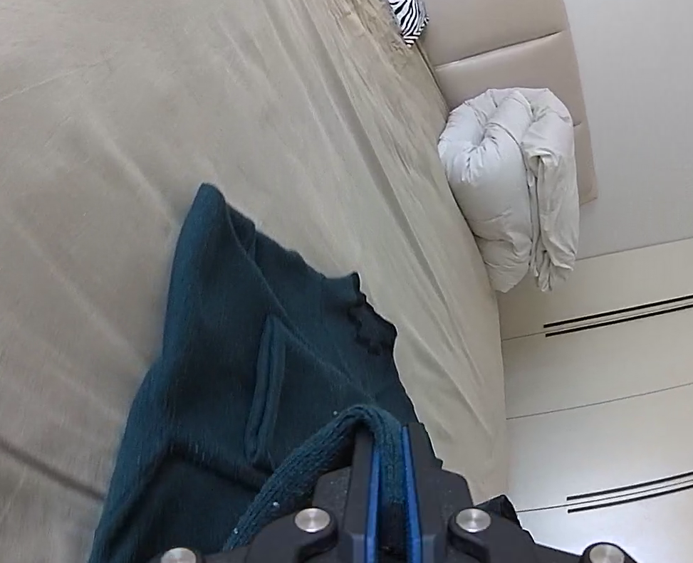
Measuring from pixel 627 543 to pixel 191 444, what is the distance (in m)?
1.901

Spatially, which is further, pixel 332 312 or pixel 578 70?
pixel 578 70

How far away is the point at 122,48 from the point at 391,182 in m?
0.549

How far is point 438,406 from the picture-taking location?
26.13 inches

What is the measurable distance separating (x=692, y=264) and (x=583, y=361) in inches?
36.75

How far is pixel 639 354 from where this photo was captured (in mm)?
1780

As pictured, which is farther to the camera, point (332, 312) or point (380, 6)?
point (380, 6)

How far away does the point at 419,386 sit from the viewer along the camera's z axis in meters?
0.599

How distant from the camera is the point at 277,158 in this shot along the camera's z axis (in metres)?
0.384

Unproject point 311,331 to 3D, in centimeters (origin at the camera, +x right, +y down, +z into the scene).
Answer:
(-2.9, 4.1, 35.6)

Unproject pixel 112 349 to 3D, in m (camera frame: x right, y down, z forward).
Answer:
(-0.113, 0.030, 0.187)

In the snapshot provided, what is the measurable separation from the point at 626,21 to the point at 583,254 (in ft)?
4.503

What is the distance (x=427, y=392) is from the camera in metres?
0.631

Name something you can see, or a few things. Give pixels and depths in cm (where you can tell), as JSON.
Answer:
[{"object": "bundled white duvet", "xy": [522, 185], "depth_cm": 125.7}, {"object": "dark teal knitted garment", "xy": [237, 370], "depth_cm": 25.6}, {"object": "beige bed sheet", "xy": [30, 114]}, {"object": "padded headboard", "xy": [493, 7], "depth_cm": 138.4}]

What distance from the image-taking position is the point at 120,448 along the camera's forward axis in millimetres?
172

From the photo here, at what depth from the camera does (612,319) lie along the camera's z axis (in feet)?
6.463

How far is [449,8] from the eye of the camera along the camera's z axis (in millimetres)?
1413

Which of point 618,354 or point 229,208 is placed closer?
point 229,208
